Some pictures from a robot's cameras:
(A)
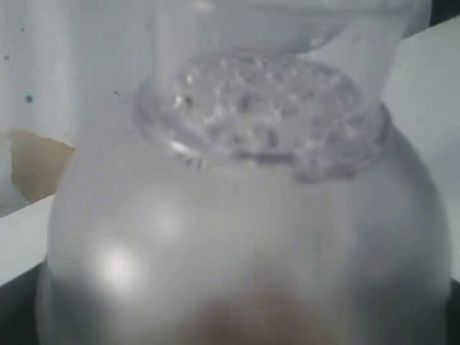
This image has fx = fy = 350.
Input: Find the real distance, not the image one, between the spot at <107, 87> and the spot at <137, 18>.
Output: 114 mm
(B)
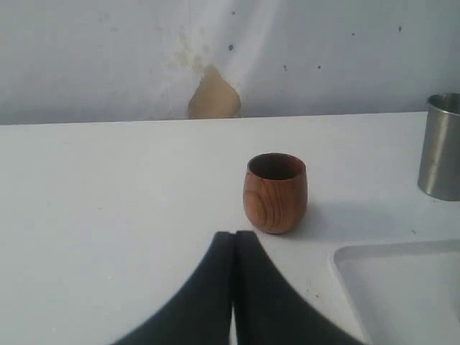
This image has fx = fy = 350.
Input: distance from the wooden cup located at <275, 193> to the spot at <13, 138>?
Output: 546 mm
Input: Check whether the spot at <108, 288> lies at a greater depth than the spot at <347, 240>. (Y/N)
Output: N
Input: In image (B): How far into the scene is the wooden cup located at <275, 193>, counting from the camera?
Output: 370 mm
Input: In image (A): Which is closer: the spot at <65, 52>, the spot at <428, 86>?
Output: the spot at <65, 52>
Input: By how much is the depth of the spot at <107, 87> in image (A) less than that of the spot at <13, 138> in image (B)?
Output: 119 mm
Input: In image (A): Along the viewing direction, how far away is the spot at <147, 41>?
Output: 533 mm
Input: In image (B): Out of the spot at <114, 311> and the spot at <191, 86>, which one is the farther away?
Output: the spot at <191, 86>
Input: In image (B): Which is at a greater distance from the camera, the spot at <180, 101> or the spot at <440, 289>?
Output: the spot at <180, 101>
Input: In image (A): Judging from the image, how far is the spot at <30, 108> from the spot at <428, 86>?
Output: 639 mm
